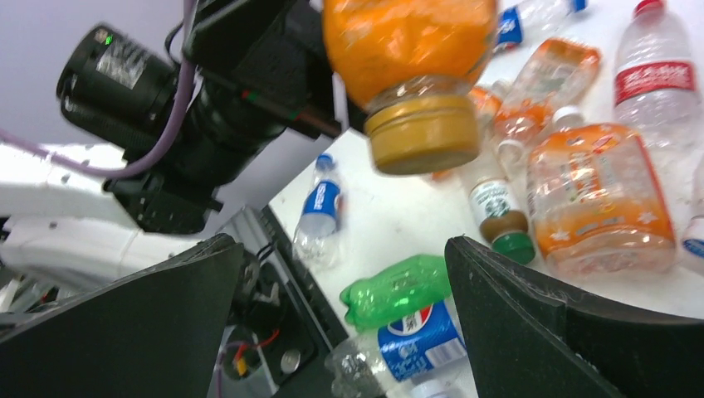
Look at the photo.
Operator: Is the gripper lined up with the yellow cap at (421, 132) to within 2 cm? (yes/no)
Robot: no
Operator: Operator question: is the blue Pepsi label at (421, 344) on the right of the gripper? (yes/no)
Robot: yes
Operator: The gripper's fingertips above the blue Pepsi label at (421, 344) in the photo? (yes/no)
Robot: yes
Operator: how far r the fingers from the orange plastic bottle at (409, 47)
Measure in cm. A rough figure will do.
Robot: 8 cm
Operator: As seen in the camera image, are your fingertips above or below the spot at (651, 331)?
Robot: above
